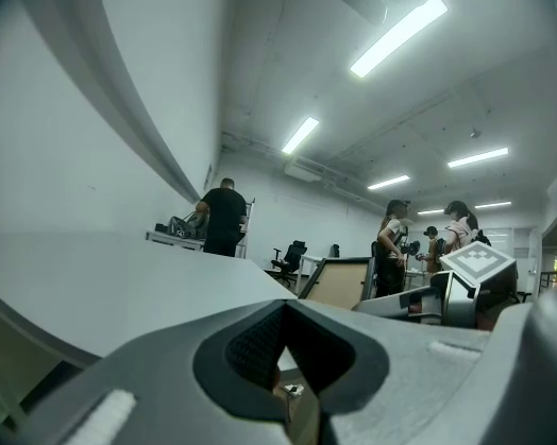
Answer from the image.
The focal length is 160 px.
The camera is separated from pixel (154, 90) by 2.1 ft.
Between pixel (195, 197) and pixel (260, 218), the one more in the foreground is pixel (195, 197).
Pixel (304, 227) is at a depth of 14.5 ft.
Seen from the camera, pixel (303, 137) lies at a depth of 8.6 ft.
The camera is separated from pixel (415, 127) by 7.4 ft.
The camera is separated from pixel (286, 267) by 10.8 ft.
